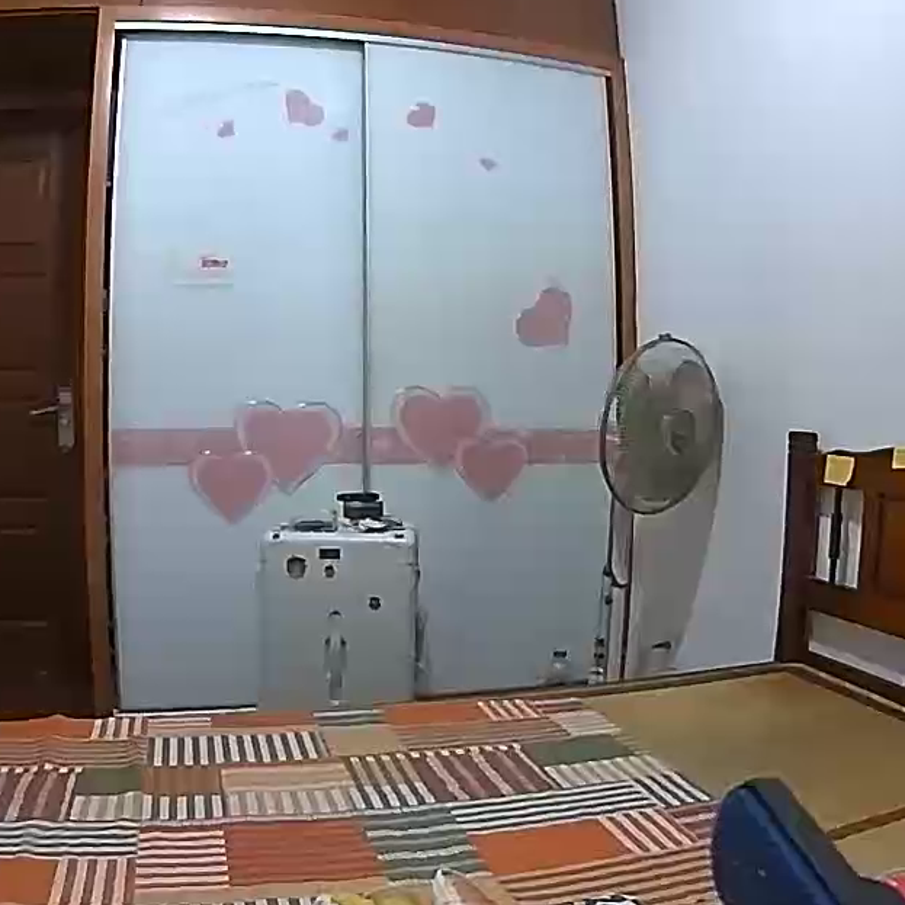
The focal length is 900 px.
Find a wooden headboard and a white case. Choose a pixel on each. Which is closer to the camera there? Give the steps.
Wooden headboard: at (899, 542), depth: about 149.6 cm
White case: at (334, 594), depth: about 204.8 cm
Compare the depths: 149.6 < 204.8
Closer: wooden headboard
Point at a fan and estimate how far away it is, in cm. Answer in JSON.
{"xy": [666, 417], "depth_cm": 201.5}
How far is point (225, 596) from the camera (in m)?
2.387
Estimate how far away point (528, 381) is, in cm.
249.0
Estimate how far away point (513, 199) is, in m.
2.426
